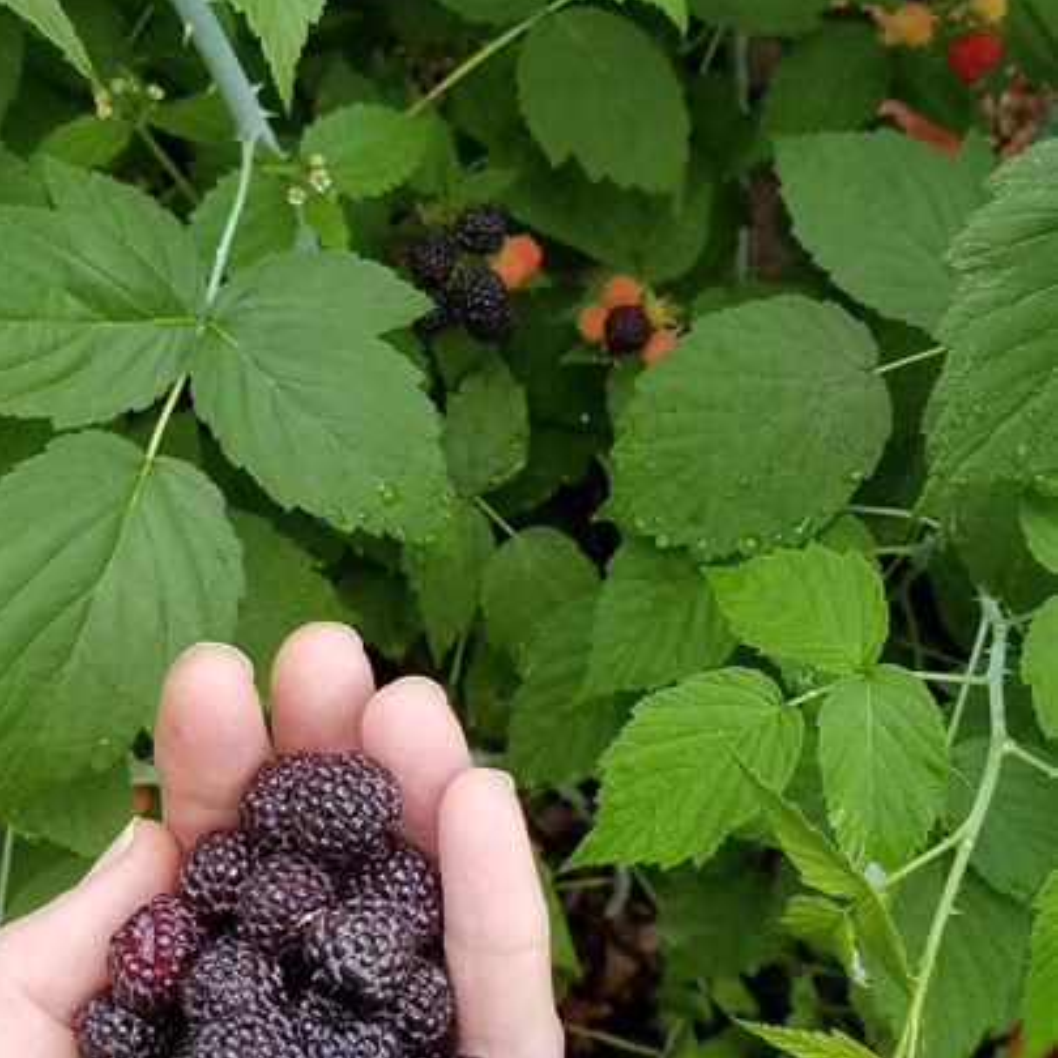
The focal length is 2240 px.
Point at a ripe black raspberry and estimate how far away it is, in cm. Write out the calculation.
Position in the image: (322, 805)
Edges: (241, 808), (398, 803)
Size in the image = √((398 - 241)² + (808 - 803)²) = 157 px
True size ≈ 2.3 cm
Depth = focal length × true size / size in the image = 2240 × 2.3 / 157 = 32.8 cm
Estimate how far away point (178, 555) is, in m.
0.334
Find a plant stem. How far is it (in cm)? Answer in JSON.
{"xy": [487, 53], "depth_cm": 42.1}
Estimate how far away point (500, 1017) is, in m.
0.326
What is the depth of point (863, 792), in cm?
29.8
